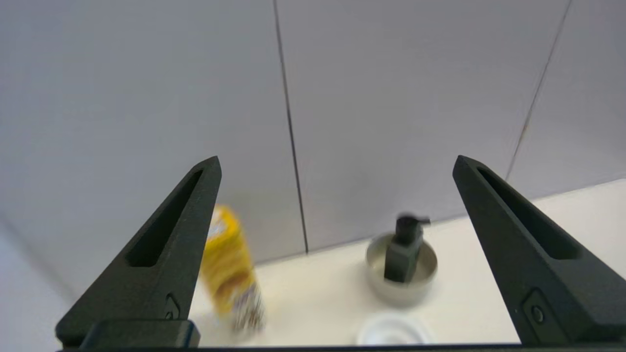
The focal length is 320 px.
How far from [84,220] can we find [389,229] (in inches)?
20.45

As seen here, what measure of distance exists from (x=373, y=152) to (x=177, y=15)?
1.082ft

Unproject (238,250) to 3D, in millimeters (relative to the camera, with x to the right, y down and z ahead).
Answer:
(-86, 93, 384)

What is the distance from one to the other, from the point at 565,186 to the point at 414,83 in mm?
486

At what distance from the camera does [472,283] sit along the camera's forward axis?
0.526m

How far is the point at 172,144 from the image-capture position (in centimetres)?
41.9

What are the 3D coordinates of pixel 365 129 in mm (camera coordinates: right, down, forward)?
(84, -66, 478)

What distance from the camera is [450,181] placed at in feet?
1.942

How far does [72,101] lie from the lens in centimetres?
36.2

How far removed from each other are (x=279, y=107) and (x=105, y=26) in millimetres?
209

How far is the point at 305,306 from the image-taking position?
51.9 centimetres

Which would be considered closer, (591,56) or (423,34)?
(423,34)

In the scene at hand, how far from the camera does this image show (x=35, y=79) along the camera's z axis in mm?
341

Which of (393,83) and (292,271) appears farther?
(292,271)

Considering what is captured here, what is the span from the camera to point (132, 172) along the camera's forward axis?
0.429 metres

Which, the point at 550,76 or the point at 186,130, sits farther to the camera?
the point at 550,76

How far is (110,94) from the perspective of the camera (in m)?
0.366

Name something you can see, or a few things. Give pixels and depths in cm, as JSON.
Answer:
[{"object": "bottle", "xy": [404, 250], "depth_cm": 46.0}, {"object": "bowl", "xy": [402, 288], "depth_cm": 48.4}]
